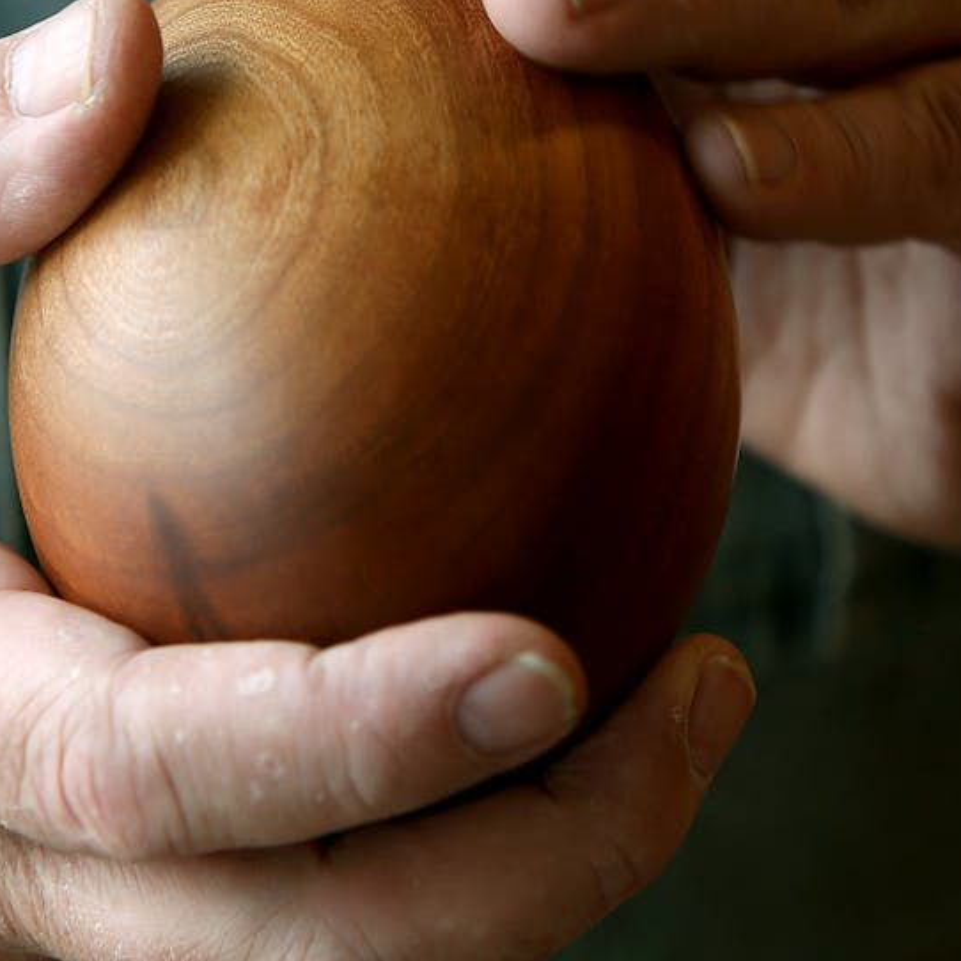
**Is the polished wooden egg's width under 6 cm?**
No.

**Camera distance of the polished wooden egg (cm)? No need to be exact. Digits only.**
31

